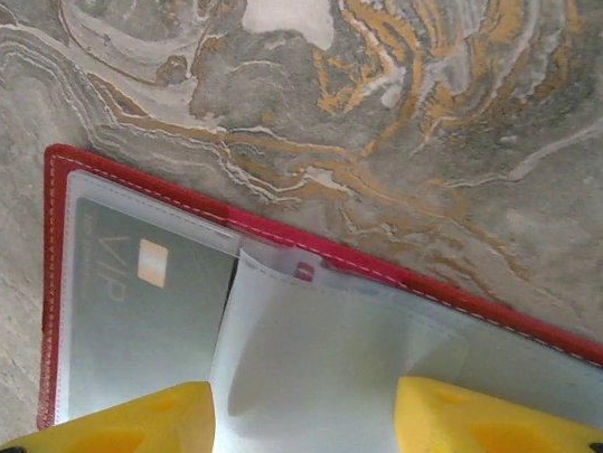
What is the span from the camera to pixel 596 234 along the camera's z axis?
0.250ft

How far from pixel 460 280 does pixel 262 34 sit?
0.217ft

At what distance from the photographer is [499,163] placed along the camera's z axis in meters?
0.080

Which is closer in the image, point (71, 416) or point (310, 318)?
point (310, 318)

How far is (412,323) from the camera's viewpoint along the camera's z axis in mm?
89

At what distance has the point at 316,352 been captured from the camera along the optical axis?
3.72 inches

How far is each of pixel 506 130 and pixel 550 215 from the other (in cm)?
1.7

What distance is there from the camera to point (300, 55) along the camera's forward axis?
0.092 metres

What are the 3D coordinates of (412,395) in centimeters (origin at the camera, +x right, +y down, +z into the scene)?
(2.1, 3.2, 8.3)

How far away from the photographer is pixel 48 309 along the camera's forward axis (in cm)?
14.2

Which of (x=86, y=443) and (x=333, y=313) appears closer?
(x=86, y=443)

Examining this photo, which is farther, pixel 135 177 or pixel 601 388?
pixel 135 177

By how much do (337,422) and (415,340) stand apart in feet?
0.091

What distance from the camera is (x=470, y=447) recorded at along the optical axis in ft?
0.205

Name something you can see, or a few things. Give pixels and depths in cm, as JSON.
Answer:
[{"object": "flat card", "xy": [143, 312], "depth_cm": 11.5}, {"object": "wallet", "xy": [445, 294], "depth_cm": 8.9}]

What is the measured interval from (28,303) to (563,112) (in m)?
0.165

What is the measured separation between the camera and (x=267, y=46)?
94mm

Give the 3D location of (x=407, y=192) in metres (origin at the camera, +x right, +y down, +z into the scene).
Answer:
(0.021, -0.007, 0.088)
